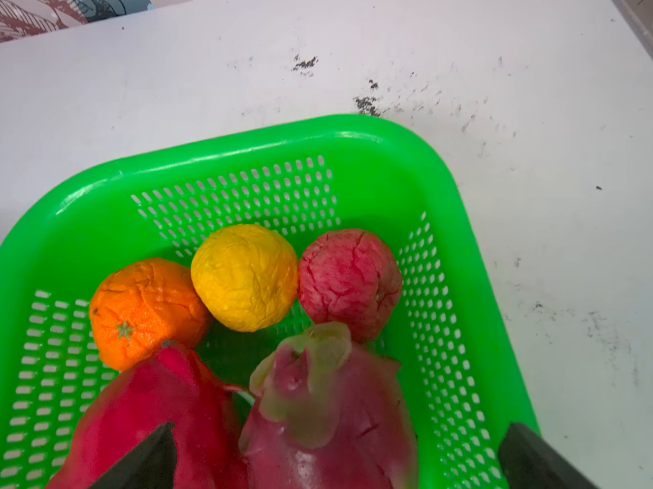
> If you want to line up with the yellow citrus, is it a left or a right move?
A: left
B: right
A
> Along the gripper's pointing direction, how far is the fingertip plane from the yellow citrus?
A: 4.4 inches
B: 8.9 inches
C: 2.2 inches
A
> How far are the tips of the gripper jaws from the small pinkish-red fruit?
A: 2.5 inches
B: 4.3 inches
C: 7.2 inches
B
